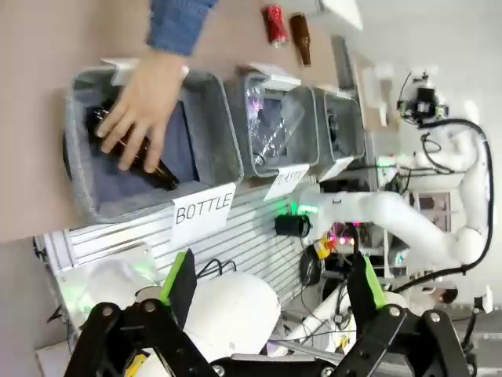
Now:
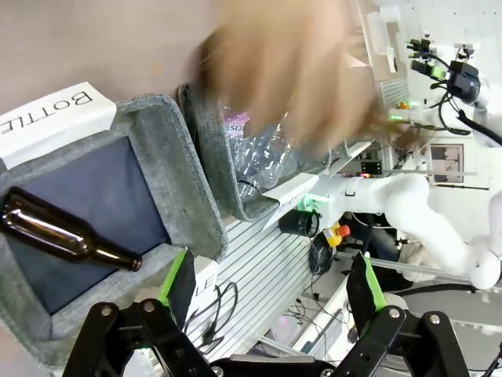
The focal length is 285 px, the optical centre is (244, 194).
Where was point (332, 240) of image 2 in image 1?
[322, 253]
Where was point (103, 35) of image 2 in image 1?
hidden
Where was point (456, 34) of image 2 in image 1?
[448, 89]
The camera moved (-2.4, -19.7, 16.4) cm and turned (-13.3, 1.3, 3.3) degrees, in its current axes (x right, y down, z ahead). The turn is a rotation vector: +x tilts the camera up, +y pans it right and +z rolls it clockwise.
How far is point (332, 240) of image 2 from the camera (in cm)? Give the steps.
In image 1: (322, 253)
Lens distortion: small
Corrected for the turn = (322, 253) rotated by (13.3, -1.3, -3.3) degrees = (315, 182)
Parallax in y = 182 − 240 = -58 px
Pixels from centre = 182 − 194 = -12 px
Depth = (focal length × move down − pixels from centre × move ahead) / parallax = (285 × (-19.7) − (-12) × 16.4) / (-58) = (-5614.5 − (-196.8)) / (-58) = -5417.7 / (-58) = 93.4 cm
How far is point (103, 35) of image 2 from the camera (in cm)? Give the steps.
In image 1: hidden, so can't triangulate
Estimated depth ≈ 31.6 cm
